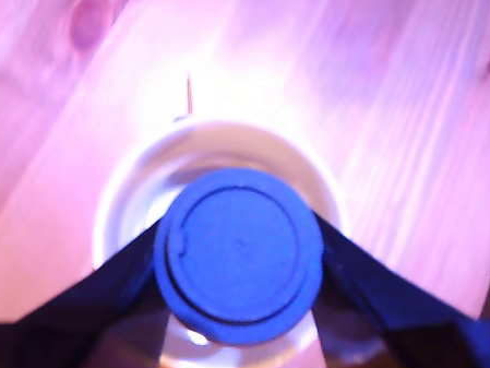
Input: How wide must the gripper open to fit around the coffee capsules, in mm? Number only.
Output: 35
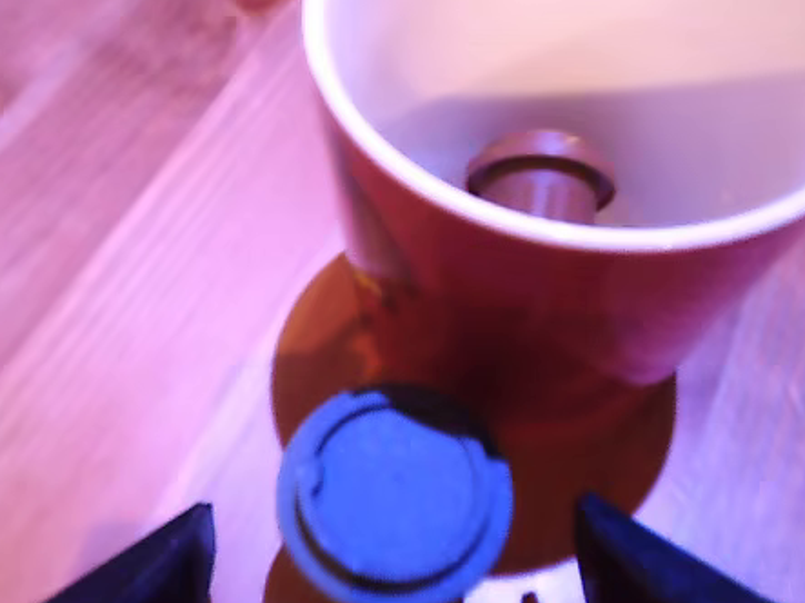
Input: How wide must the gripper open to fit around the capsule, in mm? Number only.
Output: 36
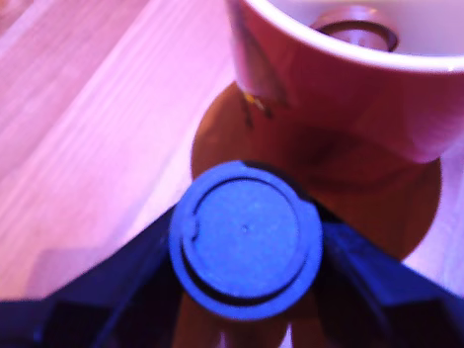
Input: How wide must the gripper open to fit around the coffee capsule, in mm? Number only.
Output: 32
